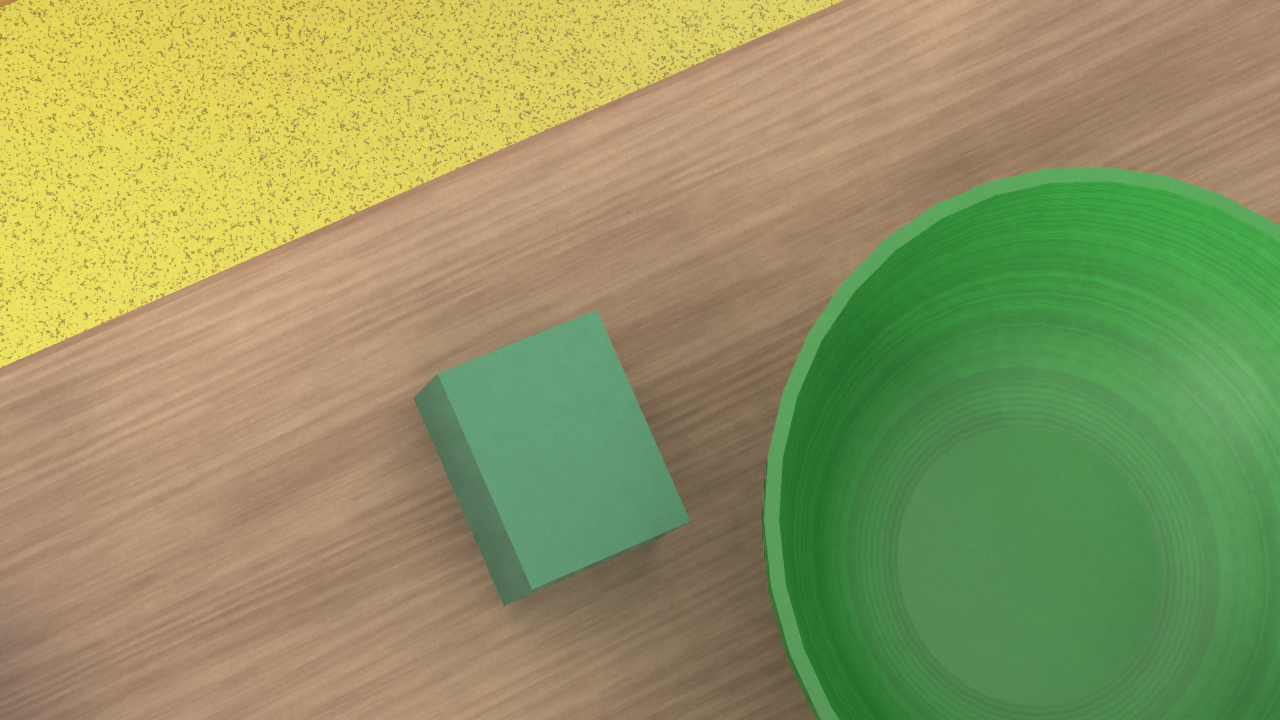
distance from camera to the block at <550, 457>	608 mm
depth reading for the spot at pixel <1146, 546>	660 mm
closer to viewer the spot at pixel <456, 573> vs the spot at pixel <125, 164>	the spot at pixel <456, 573>
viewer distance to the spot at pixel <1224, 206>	627 mm
